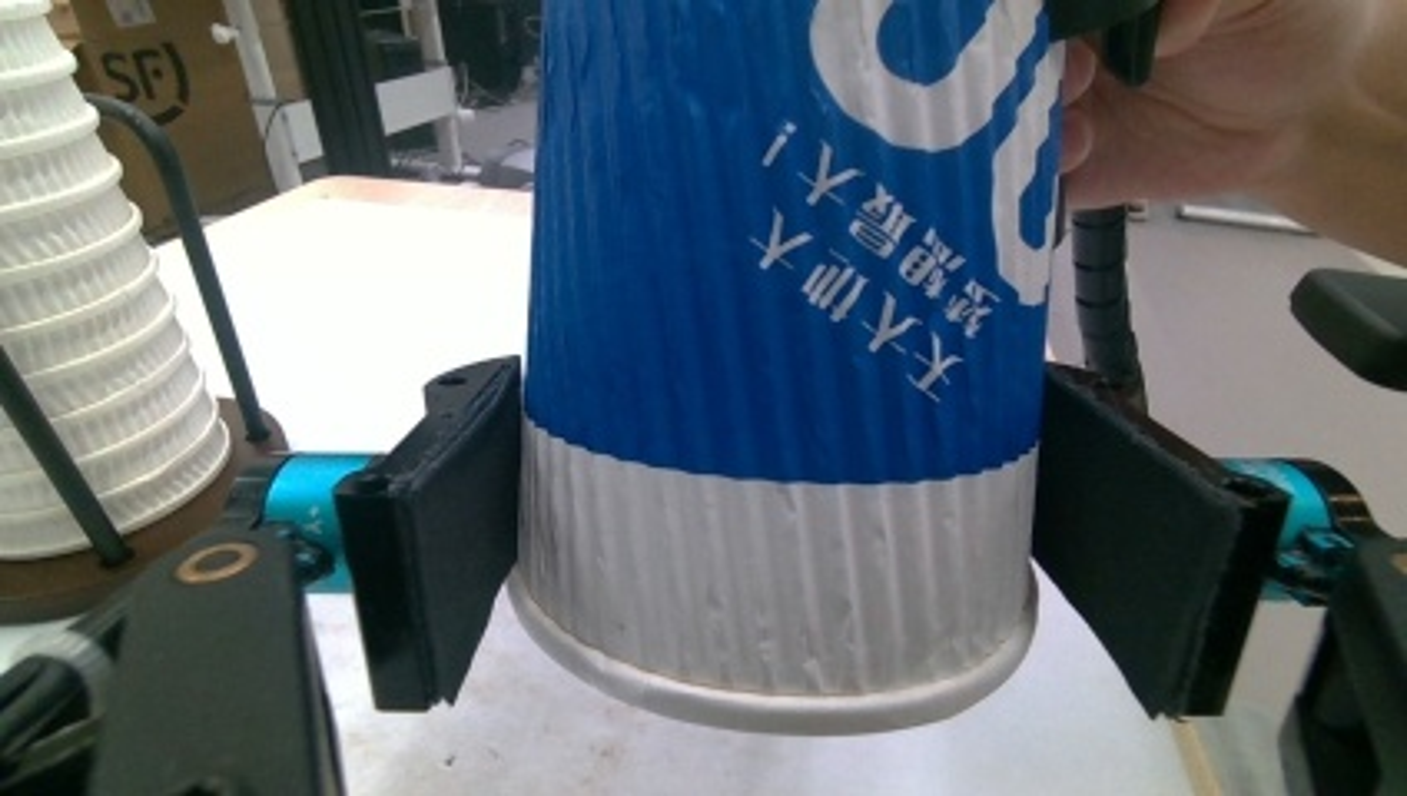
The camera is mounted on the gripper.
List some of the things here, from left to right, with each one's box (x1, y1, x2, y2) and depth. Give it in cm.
white paper cup stack: [0, 0, 229, 561], 20.0 cm
black wire cup holder: [0, 93, 285, 624], 20.9 cm
brown cardboard box: [70, 0, 275, 235], 198.6 cm
brown cardboard box: [259, 20, 305, 103], 186.0 cm

